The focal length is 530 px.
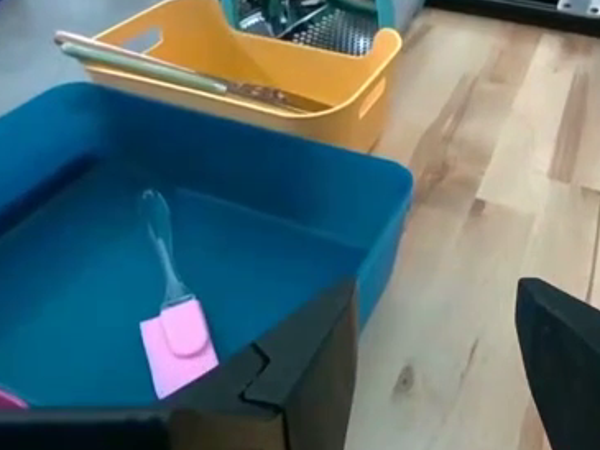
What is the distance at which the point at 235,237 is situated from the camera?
0.353 metres

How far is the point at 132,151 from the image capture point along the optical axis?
39.4 centimetres

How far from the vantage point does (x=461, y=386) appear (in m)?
0.263

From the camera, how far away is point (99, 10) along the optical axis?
113.06 inches

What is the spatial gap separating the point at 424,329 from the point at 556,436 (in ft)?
0.688

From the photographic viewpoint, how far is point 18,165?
36.9 cm

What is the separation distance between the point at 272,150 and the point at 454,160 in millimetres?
151

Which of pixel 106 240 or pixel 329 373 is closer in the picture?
pixel 329 373

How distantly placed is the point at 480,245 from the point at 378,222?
0.071 meters

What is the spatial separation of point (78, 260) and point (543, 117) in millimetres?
370

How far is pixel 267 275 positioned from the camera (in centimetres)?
32.9

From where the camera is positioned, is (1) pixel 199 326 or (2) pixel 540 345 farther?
(1) pixel 199 326

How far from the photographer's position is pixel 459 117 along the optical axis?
17.25 inches

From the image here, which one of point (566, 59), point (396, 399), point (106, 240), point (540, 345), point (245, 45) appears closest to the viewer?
point (540, 345)

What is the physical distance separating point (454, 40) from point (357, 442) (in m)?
0.444

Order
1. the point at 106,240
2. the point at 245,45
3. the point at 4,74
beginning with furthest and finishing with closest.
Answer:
the point at 4,74 → the point at 245,45 → the point at 106,240

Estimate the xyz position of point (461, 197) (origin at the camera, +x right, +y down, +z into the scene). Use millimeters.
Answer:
(114, -19, 365)

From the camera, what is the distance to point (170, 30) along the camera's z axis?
45.0cm

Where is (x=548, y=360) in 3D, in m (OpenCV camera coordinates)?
(0.042, 0.023, 0.085)

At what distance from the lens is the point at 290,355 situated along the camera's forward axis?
7.3 centimetres

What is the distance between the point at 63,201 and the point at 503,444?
318mm

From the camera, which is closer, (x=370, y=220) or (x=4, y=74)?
(x=370, y=220)

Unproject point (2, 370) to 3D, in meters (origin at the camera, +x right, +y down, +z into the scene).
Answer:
(-0.147, 0.073, 0.297)
